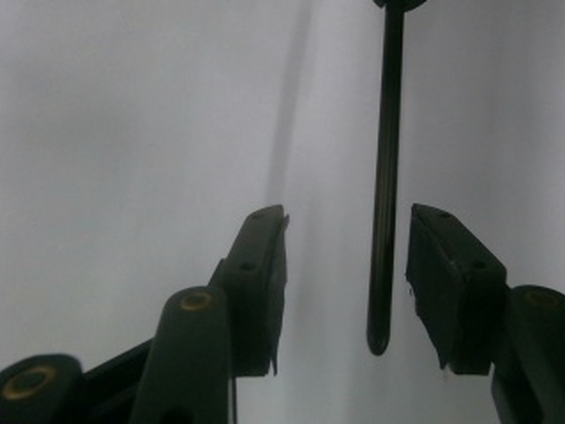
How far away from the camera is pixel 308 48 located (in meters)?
0.17

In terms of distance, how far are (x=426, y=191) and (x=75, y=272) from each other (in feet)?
0.47

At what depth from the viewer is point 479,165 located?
155 millimetres

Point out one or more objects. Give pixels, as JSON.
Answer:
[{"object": "rod", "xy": [382, 177]}]

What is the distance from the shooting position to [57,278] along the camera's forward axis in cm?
15.2

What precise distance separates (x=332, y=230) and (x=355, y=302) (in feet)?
0.10

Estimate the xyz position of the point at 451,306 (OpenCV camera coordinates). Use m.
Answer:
(0.034, 0.019, 0.075)

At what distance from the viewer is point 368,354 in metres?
0.14

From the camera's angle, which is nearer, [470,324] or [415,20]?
[470,324]

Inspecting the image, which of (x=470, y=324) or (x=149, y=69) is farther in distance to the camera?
(x=149, y=69)

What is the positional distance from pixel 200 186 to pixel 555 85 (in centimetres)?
16.0

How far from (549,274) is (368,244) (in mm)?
75

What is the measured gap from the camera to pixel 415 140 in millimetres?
158

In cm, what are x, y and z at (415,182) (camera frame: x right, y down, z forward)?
(5.5, -1.2, 15.5)

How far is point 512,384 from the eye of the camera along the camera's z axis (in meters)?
0.07

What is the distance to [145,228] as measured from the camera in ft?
0.51

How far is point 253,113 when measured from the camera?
0.16 meters

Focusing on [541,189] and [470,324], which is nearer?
[470,324]
